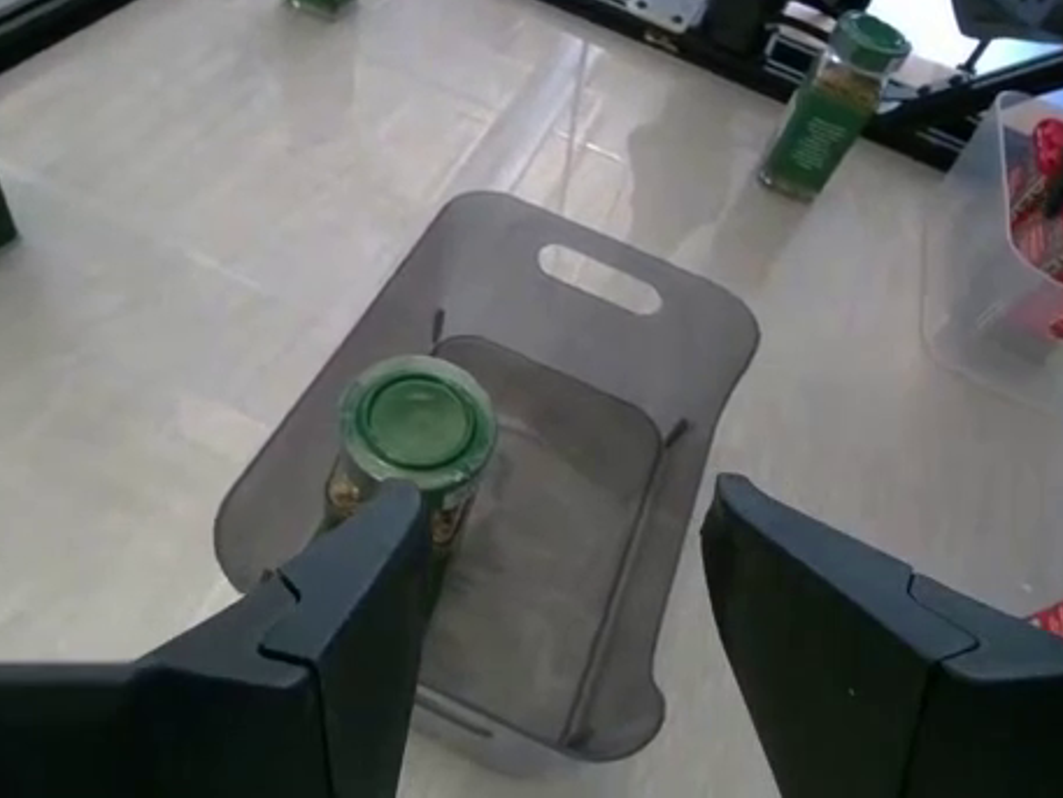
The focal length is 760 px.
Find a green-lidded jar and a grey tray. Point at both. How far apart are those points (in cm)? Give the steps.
Green-lidded jar: at (838, 98), depth ≈ 45.3 cm
Grey tray: at (610, 380), depth ≈ 36.4 cm
Offset across the image ≈ 22.9 cm
Depth offset = 45.3 − 36.4 = 8.9 cm
Total distance = √(offset across the image² + depth offset²) = √(22.9² + 8.9²) = 24.6 cm
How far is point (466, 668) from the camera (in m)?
0.278
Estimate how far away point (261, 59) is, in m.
0.482
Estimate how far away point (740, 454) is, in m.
0.367
